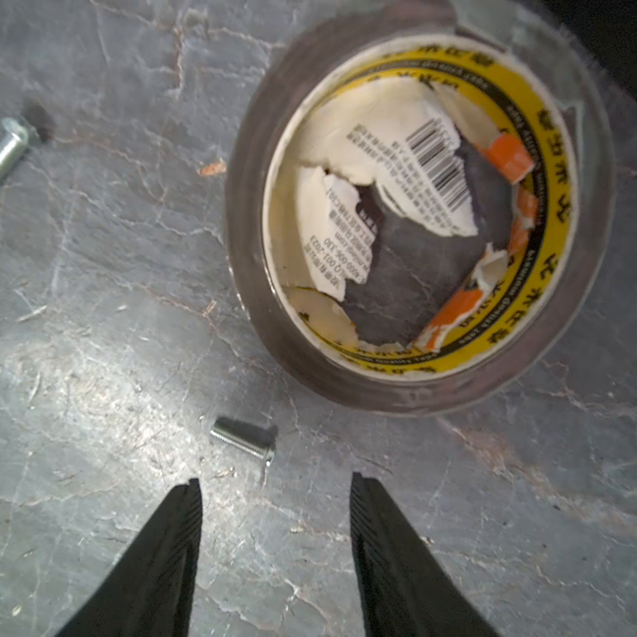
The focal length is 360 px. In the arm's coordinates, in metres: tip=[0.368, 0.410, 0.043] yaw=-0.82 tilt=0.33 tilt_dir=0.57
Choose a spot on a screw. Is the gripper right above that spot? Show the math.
Screw: pixel (19, 138)
Where the gripper would land: (273, 454)
Error right in the picture ~ -0.070 m
Error up in the picture ~ 0.092 m
Picture right, in the arm's axes = (cos(yaw), sin(yaw)) = (cos(-0.82), sin(-0.82)) = (0.682, -0.731)
Picture up, in the arm's axes = (-sin(yaw), cos(yaw)) = (0.731, 0.682)
Move = error right * picture right + error up * picture up = -0.070 * (0.682, -0.731) + 0.092 * (0.731, 0.682) = (0.020, 0.114) m
Target = tip + move = (0.368, 0.410) + (0.020, 0.114) = (0.388, 0.524) m
Distance to move = sqrt(0.020**2 + 0.114**2) = 0.116 m
Lined up (within 0.02 m)? 0.116 >= 0.02, so no
